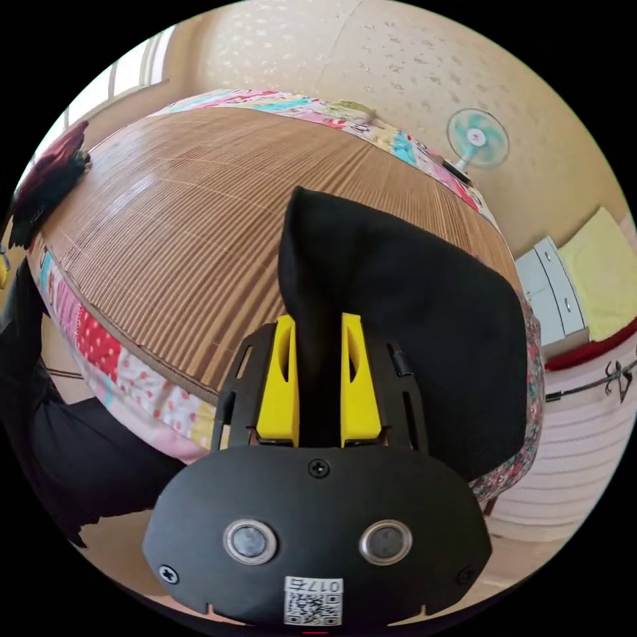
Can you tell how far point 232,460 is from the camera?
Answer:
approximately 4.4 cm
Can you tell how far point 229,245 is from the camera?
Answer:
approximately 19.4 cm
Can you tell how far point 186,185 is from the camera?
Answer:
approximately 21.2 cm
